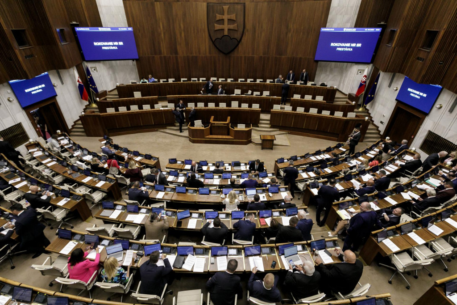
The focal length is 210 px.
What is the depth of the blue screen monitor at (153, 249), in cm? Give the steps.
Edges: (143, 250), (161, 248)
Physical span ≈ 39.9 cm
Span in the image = √((161 - 143)² + (250 - 248)²) = 18 px
Distance from the camera = focal length · physical span / span in the image = 210 · 39.9 / 18 = 465.5 cm
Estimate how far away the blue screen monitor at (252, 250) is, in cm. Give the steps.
Edges: (244, 251), (261, 249)
Physical span ≈ 38.9 cm
Span in the image = √((261 - 244)² + (251 - 249)²) = 17 px
Distance from the camera = focal length · physical span / span in the image = 210 · 38.9 / 17 = 480.5 cm
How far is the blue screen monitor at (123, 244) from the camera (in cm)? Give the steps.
Edges: (113, 243), (129, 244)
Physical span ≈ 37.4 cm
Span in the image = √((129 - 113)² + (244 - 243)²) = 16 px
Distance from the camera = focal length · physical span / span in the image = 210 · 37.4 / 16 = 490.9 cm
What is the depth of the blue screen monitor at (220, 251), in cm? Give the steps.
Edges: (210, 251), (227, 251)
Physical span ≈ 38.7 cm
Span in the image = 227 - 210 = 17 px
Distance from the camera = focal length · physical span / span in the image = 210 · 38.7 / 17 = 478.1 cm
